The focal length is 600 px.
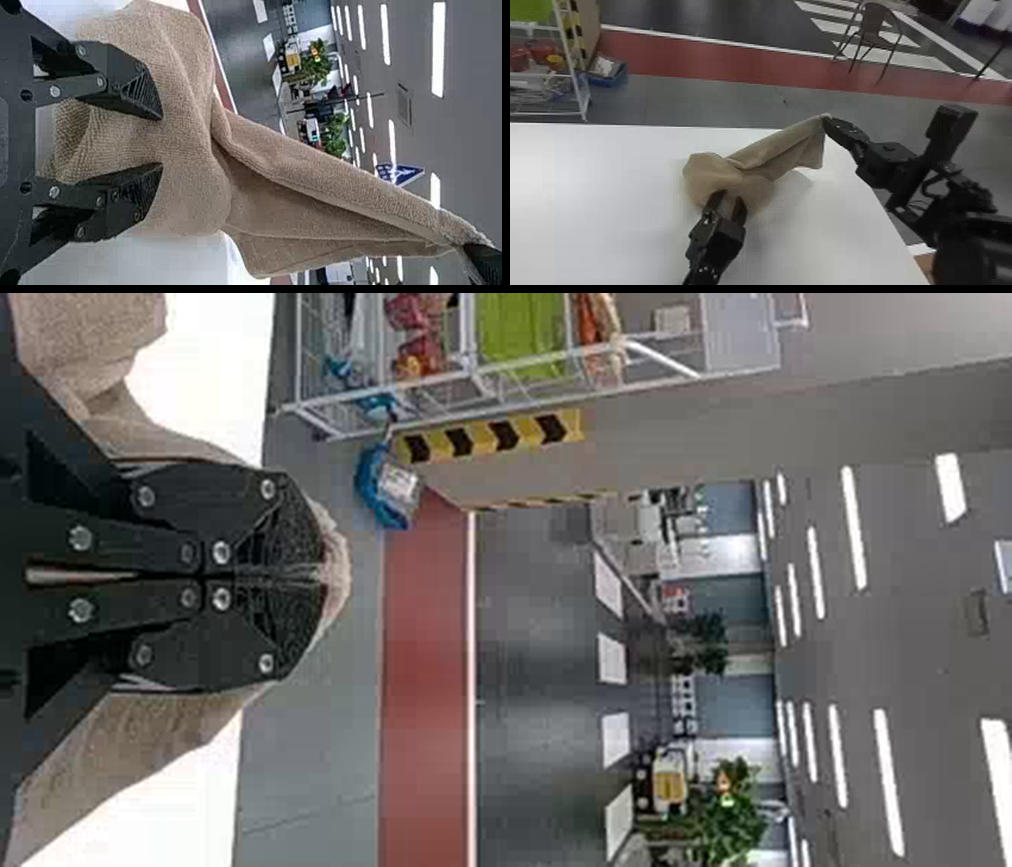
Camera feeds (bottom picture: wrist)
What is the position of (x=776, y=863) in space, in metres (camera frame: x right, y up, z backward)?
(5.444, -5.697, -11.859)

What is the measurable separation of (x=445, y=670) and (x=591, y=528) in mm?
4194

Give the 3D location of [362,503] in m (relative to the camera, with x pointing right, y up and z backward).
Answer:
(-0.538, 0.286, -2.271)

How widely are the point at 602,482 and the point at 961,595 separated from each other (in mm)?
2566

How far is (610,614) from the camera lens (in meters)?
7.65

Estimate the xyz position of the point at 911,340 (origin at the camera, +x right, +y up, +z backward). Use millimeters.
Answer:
(1314, 774, -1866)

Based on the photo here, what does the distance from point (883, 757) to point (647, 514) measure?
3905mm

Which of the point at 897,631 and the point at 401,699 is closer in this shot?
the point at 401,699

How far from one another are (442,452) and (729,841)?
7635 mm

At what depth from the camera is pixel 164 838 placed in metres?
0.46

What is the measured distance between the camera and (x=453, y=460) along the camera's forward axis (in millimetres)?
2536

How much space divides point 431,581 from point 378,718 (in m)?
0.74

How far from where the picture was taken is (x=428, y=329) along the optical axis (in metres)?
1.78

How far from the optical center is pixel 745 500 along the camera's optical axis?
13.36 metres

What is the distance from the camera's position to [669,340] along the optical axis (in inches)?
85.39

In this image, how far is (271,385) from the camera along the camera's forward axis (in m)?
1.77

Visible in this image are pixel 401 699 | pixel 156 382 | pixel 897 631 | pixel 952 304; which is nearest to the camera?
pixel 156 382

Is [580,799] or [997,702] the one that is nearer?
[997,702]

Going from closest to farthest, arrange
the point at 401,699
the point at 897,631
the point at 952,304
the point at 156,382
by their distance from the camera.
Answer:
the point at 156,382 < the point at 952,304 < the point at 401,699 < the point at 897,631

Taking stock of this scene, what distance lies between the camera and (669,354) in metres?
2.06

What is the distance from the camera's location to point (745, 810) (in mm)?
8463

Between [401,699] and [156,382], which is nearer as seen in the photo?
[156,382]

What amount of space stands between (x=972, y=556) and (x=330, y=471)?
3.60 metres
